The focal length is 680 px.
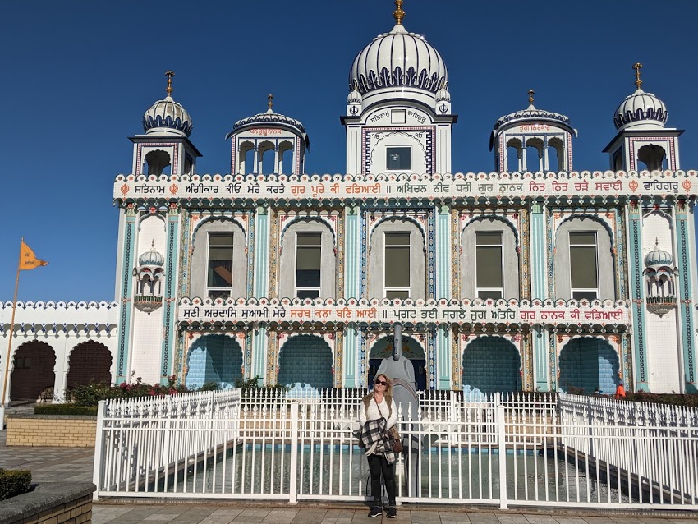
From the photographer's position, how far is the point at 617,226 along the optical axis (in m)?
23.9

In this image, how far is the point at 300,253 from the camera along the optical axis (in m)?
25.2

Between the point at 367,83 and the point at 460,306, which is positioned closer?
the point at 460,306

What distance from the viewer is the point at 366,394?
8564 millimetres

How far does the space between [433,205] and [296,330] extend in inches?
262

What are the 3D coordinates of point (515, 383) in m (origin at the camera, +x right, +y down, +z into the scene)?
(5.92, 4.31, 24.00)

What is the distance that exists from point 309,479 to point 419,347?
43.1 ft

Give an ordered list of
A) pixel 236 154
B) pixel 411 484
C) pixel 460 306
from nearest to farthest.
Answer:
1. pixel 411 484
2. pixel 460 306
3. pixel 236 154

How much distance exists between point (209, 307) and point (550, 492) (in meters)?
16.0

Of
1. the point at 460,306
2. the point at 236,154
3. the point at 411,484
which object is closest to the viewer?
the point at 411,484

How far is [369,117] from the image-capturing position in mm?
26625

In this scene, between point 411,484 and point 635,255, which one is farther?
point 635,255

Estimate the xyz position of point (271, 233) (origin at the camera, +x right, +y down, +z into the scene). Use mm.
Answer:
(-2851, -1042, 24982)

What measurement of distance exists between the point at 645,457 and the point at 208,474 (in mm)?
7268

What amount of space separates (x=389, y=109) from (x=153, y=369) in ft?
43.3

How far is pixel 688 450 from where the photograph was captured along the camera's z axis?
8.87 metres

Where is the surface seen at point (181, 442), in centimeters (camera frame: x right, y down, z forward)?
(-304, 326, 1230)

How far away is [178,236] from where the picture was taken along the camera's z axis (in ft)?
81.7

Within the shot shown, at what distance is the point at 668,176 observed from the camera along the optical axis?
23.8m

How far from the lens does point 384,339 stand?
2407cm

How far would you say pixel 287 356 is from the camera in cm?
2513

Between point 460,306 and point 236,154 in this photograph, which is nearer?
point 460,306

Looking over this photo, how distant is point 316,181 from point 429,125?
5135mm
